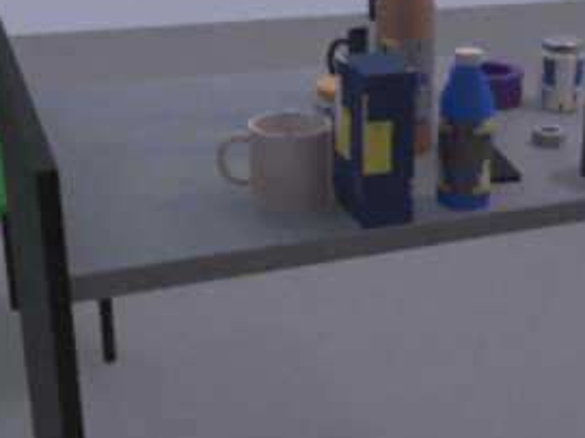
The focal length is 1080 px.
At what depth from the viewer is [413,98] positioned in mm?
1110

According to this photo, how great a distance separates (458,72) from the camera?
3.788ft

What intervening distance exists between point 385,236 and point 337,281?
1.744m

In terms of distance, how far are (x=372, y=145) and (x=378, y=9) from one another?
27.0 cm

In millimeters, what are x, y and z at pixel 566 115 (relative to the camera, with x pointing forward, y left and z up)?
(1519, -392, 149)

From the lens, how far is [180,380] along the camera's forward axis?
2.455 m

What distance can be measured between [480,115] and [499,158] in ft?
0.612

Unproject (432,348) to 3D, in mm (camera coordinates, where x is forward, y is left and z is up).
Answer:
(2546, -330, -306)

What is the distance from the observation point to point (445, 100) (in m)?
1.161

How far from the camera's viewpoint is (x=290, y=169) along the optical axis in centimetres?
118.0

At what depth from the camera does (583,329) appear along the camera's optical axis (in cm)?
260.8

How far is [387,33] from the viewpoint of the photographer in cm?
131.3

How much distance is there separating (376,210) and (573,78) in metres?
0.511

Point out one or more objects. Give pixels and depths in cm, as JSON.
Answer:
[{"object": "bottle", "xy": [411, 22], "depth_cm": 129.8}, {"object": "mug", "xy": [286, 160], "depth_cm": 117.6}, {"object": "jar", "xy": [560, 74], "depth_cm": 150.1}]

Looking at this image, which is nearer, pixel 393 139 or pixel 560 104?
pixel 393 139

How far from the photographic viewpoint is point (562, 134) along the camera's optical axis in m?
1.382

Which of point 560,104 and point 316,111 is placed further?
point 560,104

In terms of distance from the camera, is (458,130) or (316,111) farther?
(316,111)
